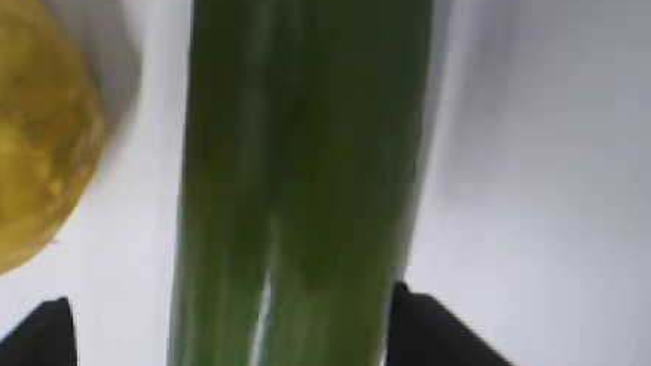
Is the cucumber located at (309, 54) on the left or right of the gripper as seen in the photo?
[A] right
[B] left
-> A
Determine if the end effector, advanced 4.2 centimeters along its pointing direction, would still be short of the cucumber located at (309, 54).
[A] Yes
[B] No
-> B
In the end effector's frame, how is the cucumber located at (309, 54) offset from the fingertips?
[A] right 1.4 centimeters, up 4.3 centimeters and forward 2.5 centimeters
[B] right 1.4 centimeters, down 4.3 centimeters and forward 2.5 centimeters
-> A
